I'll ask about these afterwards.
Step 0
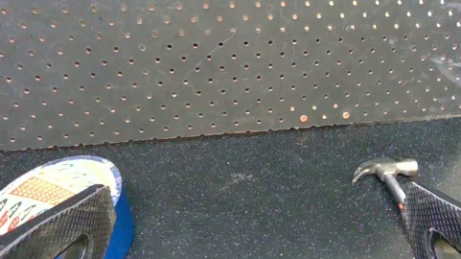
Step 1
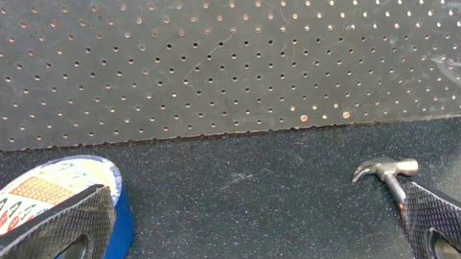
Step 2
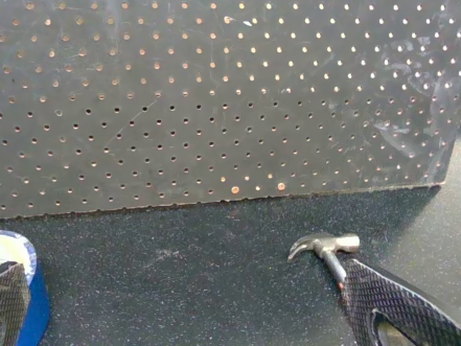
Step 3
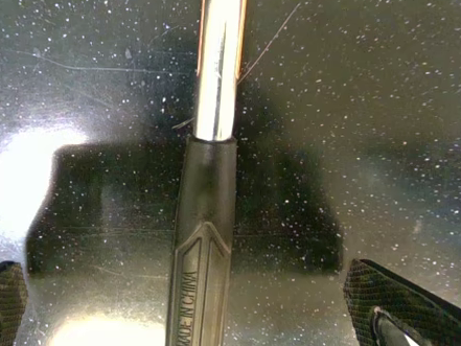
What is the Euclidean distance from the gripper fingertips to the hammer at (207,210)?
24 millimetres
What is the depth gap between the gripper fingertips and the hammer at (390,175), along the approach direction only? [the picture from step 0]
150 millimetres
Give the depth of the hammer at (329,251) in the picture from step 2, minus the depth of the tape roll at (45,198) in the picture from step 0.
60 millimetres
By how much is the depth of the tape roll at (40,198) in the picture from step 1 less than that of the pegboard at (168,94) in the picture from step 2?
86 millimetres
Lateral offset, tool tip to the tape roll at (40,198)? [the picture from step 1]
left by 163 millimetres
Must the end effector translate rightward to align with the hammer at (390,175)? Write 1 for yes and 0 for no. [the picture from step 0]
1
